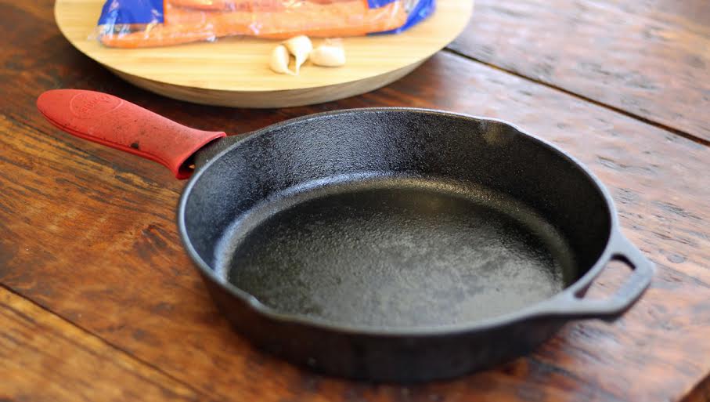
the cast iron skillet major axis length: 43.1 cm
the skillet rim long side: 23.9 cm
